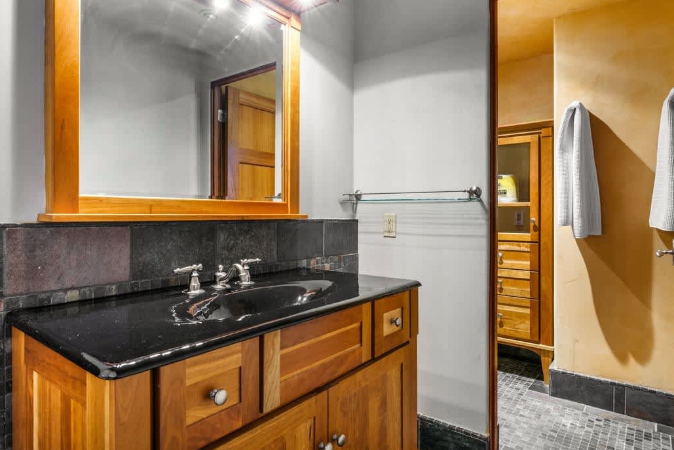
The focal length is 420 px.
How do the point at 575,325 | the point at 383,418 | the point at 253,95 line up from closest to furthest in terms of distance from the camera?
1. the point at 383,418
2. the point at 253,95
3. the point at 575,325

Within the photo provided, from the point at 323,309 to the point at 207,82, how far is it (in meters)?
0.89

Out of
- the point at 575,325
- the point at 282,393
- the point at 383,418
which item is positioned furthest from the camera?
the point at 575,325

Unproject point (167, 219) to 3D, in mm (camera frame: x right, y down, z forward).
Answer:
(-512, -18, 1238)

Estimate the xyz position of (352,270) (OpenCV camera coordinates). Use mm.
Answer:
(75, 223, 2034)

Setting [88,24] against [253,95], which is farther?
[253,95]

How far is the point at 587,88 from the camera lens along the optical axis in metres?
2.35

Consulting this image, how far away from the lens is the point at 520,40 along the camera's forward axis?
2831 mm

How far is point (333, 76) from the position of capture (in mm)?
1949

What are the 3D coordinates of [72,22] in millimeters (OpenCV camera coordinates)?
(-680, -520, 1046)

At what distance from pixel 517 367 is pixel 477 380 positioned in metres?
1.35

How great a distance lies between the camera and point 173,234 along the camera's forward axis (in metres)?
1.31

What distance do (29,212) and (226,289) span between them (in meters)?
0.57

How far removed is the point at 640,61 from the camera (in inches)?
87.3

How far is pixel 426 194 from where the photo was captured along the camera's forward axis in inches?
73.1

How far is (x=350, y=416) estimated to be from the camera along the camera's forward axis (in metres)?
1.18

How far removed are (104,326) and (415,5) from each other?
1.77 meters

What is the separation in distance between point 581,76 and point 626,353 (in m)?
1.52

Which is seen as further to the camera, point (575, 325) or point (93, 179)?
point (575, 325)

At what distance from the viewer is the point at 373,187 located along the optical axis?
2013 mm

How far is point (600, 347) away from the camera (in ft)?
7.65

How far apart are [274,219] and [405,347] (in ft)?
2.20

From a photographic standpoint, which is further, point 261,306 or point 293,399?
point 261,306
